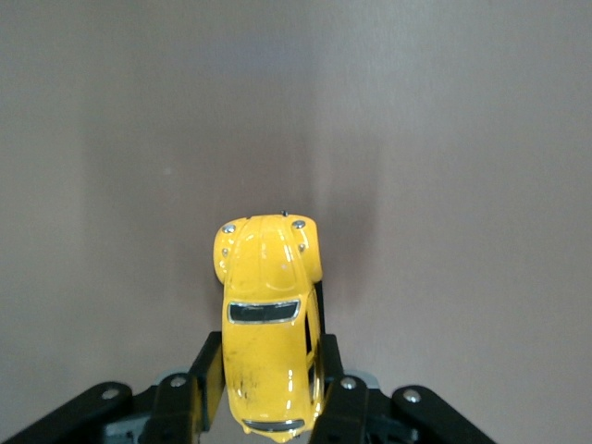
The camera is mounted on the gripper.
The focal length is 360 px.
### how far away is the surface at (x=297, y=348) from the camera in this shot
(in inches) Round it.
5 in.

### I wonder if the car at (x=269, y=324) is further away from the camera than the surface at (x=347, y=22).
No.

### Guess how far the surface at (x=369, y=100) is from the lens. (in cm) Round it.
17 cm.

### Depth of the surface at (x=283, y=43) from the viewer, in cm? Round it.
17 cm.

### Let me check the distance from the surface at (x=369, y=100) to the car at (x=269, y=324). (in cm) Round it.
11 cm.

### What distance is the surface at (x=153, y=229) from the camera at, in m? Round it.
0.17 m.

